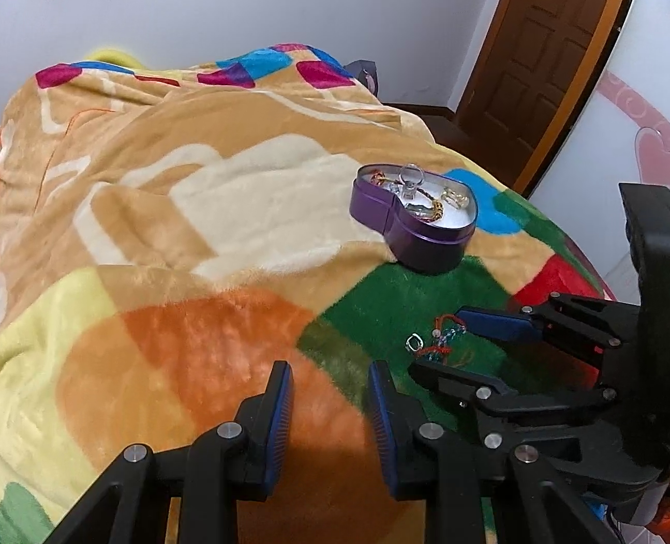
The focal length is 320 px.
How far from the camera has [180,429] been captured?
9.2 centimetres

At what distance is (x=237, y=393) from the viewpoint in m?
0.110

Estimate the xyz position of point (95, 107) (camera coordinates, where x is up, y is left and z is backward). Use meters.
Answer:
(0.273, 0.380, -0.350)

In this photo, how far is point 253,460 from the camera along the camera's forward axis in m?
0.068

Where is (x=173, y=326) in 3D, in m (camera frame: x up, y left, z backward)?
(-0.025, 0.077, -0.135)

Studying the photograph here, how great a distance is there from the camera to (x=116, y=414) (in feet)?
0.284

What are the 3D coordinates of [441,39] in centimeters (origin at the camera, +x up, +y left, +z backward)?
(140.6, -63.5, -145.1)

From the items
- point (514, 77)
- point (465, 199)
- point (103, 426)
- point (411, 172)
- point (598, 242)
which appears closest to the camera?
point (103, 426)

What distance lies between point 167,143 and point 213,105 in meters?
0.070

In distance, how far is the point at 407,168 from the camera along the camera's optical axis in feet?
0.849

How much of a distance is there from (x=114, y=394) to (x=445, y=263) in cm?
20.0

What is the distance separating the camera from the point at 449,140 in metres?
1.749

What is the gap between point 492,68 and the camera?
1.515 m

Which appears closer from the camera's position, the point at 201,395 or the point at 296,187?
the point at 201,395

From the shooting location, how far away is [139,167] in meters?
0.232

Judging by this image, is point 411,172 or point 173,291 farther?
point 411,172

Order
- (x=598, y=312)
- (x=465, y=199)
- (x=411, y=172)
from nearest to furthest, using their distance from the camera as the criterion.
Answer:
(x=598, y=312) → (x=465, y=199) → (x=411, y=172)

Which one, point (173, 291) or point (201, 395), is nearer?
point (201, 395)

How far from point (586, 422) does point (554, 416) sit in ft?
0.059

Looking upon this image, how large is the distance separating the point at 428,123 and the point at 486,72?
552mm

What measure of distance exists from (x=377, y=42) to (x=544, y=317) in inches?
67.37

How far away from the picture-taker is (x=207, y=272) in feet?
0.589

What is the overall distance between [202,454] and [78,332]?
9.8 cm
